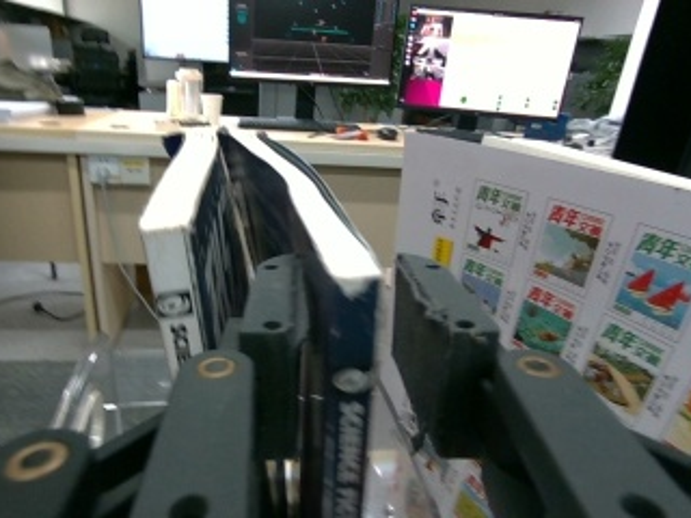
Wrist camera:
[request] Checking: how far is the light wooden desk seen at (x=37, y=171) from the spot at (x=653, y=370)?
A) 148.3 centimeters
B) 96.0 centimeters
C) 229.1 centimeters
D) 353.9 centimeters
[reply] A
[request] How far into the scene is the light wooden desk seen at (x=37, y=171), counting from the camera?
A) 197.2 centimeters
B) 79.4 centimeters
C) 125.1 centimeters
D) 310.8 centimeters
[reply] C
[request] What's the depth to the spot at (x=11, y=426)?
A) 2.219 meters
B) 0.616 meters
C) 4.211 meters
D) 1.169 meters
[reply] D
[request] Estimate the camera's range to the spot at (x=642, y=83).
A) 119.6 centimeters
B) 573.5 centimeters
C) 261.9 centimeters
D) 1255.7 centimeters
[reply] A
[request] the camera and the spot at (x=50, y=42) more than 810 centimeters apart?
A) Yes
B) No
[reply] B
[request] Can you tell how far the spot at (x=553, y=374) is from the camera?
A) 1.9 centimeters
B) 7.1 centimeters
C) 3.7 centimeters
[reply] B
